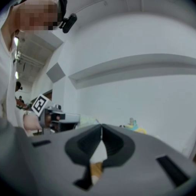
The surface at x=129, y=57 — depth (cm)?
38.2

Find the depth of the surface at x=111, y=131. I need it in cm.
8.0

The surface at x=119, y=56 — depth (cm)?
40.7

The surface at x=121, y=110 is how far from the camera (cm)?
51.7

What's the camera's distance to the surface at x=84, y=71 (cm)?
59.4

